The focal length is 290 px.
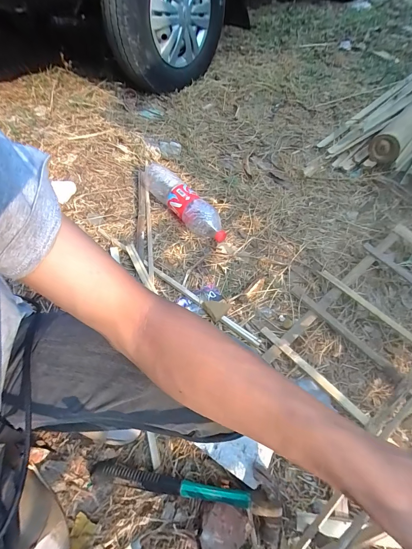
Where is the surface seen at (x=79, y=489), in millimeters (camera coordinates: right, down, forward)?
(-225, 385, 523)

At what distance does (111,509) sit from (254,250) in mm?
624

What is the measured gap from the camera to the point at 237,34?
5.318 ft

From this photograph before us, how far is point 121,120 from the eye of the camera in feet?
3.564

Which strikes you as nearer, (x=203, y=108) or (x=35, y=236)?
(x=35, y=236)

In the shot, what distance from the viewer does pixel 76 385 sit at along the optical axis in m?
0.349

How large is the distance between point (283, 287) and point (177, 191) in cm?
37.9

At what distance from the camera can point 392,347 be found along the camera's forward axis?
63.5 cm

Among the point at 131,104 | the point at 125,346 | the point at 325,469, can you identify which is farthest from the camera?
the point at 131,104

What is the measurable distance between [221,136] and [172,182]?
1.356 ft

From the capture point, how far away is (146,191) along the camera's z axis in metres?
0.869

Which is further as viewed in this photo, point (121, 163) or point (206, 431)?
point (121, 163)

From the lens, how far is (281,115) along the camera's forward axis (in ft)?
3.701

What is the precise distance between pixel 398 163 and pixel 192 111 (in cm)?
77.9

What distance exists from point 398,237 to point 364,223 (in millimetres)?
96

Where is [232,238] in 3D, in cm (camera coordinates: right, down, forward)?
(7.5, -10.0, 81.8)

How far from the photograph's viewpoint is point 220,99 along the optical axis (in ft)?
4.034

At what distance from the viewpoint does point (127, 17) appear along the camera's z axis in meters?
0.994

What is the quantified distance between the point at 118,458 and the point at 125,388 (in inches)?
12.69

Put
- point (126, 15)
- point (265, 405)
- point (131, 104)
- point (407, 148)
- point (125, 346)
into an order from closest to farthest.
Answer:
1. point (265, 405)
2. point (125, 346)
3. point (407, 148)
4. point (126, 15)
5. point (131, 104)

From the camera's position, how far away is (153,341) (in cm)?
26.5

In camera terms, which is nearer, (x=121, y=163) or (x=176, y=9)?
(x=121, y=163)

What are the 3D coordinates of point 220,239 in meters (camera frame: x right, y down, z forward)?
(0.040, -0.092, 0.778)
